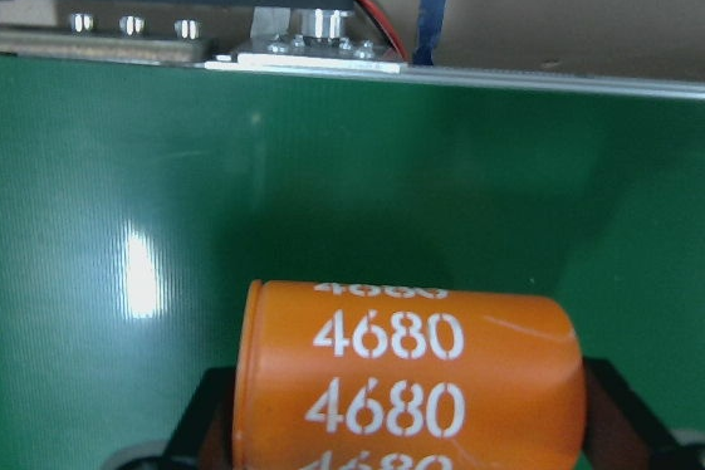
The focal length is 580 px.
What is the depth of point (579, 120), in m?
0.165
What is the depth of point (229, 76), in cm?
15.6
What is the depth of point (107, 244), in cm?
16.8
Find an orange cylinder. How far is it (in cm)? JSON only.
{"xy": [360, 376], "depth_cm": 12.0}
